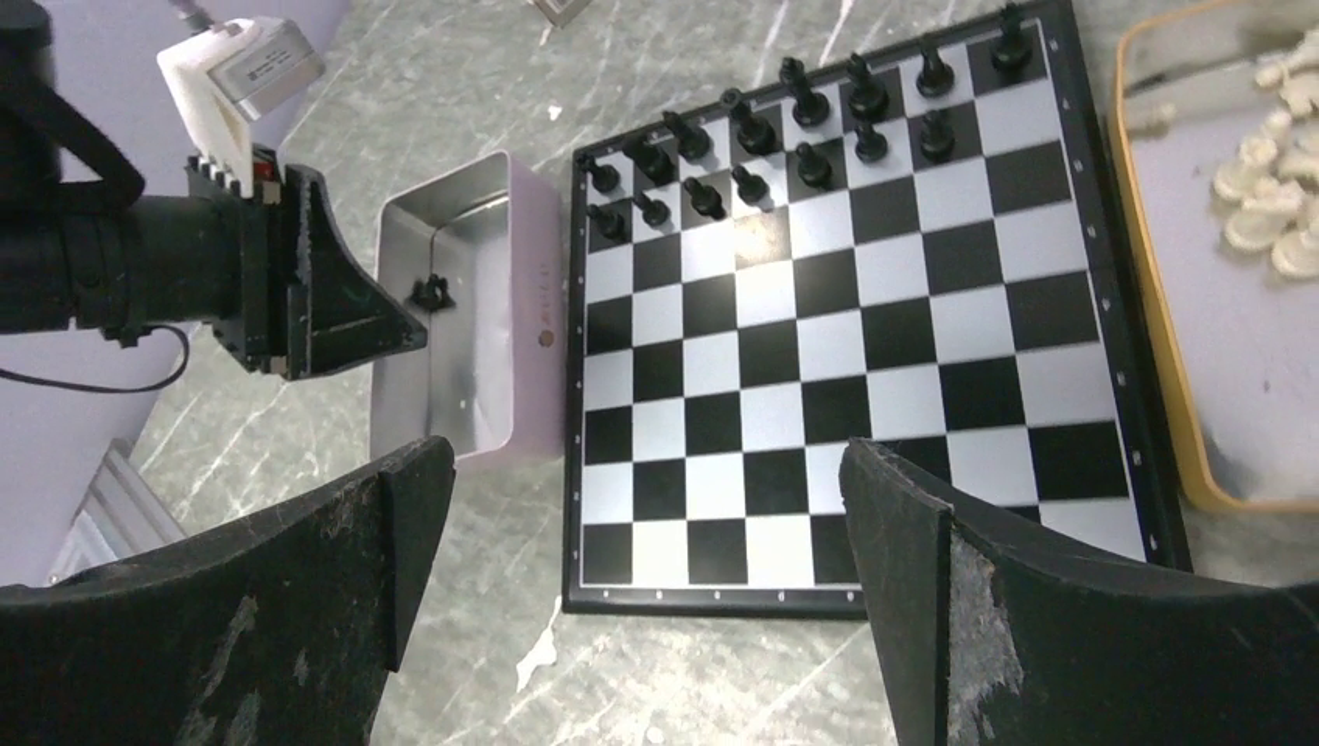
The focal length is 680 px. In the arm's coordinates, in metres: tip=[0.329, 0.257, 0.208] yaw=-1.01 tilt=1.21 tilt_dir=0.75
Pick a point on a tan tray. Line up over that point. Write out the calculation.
Tan tray: pixel (1229, 317)
Where the gripper would land: (844, 515)
Gap right in the picture ≈ 0.158 m
Gap up in the picture ≈ 0.072 m
Picture right, in the arm's axes = (cos(yaw), sin(yaw)) = (cos(-1.01), sin(-1.01)) = (0.532, -0.847)
Picture up, in the arm's axes = (-sin(yaw), cos(yaw)) = (0.847, 0.532)
Move = gap right × picture right + gap up × picture up = 0.158 × (0.532, -0.847) + 0.072 × (0.847, 0.532) = (0.145, -0.096) m
Goal = tip + move = (0.329, 0.257) + (0.145, -0.096) = (0.474, 0.161) m
Length of the move = √(0.145² + (-0.096)²) = 0.174 m
Lined up already (within 0.02 m)? 0.174 ≥ 0.02, so no
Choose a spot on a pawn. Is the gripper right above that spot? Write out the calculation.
Pawn: pixel (753, 187)
Where the gripper would land: (844, 515)
Gap right in the picture ≈ -0.033 m
Gap up in the picture ≈ 0.172 m
Picture right, in the arm's axes = (cos(yaw), sin(yaw)) = (cos(-1.01), sin(-1.01)) = (0.532, -0.847)
Picture up, in the arm's axes = (-sin(yaw), cos(yaw)) = (0.847, 0.532)
Move = gap right × picture right + gap up × picture up = -0.033 × (0.532, -0.847) + 0.172 × (0.847, 0.532) = (0.128, 0.119) m
Goal = tip + move = (0.329, 0.257) + (0.128, 0.119) = (0.457, 0.376) m
Length of the move = √(0.128² + 0.119²) = 0.175 m
Lined up (within 0.02 m)? 0.175 ≥ 0.02, so no
